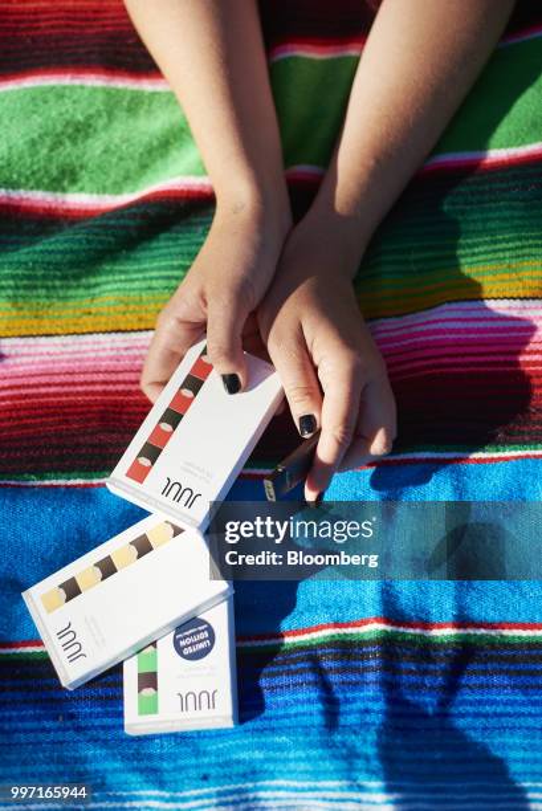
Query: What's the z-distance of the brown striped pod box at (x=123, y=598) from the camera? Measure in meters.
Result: 0.558 m
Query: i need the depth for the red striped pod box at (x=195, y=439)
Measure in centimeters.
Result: 55.4 cm
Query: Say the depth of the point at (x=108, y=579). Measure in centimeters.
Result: 56.0 cm
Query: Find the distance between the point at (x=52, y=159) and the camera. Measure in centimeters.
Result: 60.8 cm
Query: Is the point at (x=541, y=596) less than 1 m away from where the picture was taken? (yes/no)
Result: yes
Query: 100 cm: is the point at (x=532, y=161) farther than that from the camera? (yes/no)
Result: no
